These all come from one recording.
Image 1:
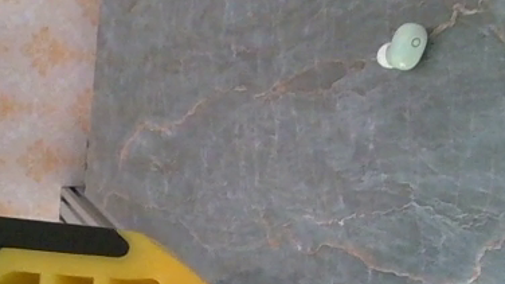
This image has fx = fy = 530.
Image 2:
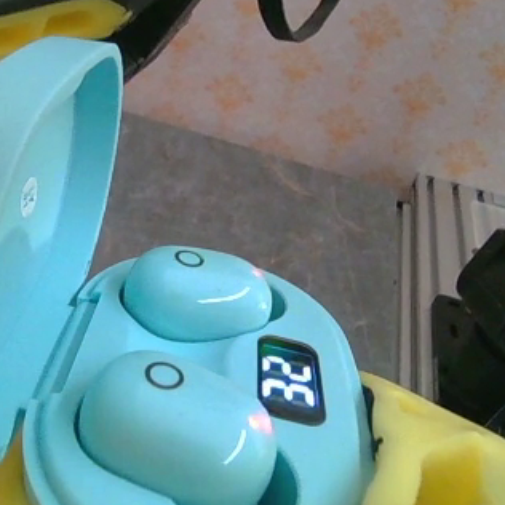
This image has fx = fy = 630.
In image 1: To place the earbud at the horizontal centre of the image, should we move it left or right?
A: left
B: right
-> A
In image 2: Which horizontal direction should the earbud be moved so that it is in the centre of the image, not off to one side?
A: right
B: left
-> A
